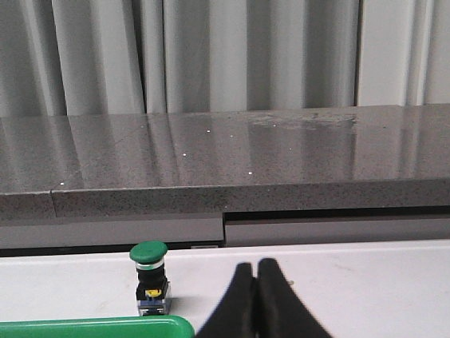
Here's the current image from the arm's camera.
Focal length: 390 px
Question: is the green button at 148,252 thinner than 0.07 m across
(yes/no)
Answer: Yes

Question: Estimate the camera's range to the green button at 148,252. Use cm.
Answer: 40.9

